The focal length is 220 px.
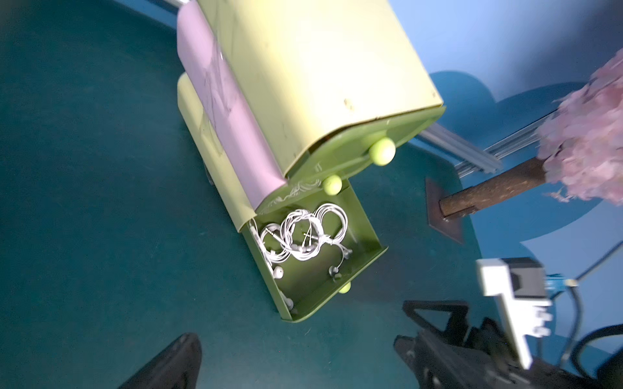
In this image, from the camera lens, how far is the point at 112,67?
0.975ft

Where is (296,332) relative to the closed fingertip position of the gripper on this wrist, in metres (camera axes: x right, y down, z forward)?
(-0.017, 0.113, 0.202)

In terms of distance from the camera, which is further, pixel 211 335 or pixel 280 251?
pixel 280 251

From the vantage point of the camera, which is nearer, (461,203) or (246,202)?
(246,202)

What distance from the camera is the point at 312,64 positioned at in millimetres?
137

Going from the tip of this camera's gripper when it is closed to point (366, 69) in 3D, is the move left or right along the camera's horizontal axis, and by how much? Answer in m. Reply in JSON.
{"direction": "right", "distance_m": 0.044}

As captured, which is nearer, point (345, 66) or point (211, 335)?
point (345, 66)

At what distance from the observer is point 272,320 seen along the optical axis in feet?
0.946

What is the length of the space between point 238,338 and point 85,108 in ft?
1.061

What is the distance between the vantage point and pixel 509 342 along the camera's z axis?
0.710 feet

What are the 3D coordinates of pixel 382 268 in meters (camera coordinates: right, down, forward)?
(0.139, 0.112, 0.408)

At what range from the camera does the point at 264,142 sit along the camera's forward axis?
19.1cm

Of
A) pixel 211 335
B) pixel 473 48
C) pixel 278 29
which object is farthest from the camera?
pixel 473 48

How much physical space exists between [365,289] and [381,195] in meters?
0.193

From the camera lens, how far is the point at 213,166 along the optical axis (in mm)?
269

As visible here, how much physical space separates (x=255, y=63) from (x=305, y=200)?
0.769ft

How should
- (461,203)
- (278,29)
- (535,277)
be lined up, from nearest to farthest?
1. (278,29)
2. (535,277)
3. (461,203)

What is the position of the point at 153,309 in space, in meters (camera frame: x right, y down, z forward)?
(-0.167, 0.105, 0.235)

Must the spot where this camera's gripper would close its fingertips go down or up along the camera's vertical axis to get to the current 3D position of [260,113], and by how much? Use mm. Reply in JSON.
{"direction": "up", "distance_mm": 114}

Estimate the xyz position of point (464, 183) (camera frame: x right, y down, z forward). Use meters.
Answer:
(0.488, -0.061, 0.679)

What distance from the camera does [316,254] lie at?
32.5 cm

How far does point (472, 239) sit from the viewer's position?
59.4cm

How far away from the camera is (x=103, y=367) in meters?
0.204

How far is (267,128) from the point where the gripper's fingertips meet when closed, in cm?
12.7

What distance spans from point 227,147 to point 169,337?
7.87 inches

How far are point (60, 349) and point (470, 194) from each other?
2.335ft

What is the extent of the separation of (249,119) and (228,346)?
23.9 centimetres
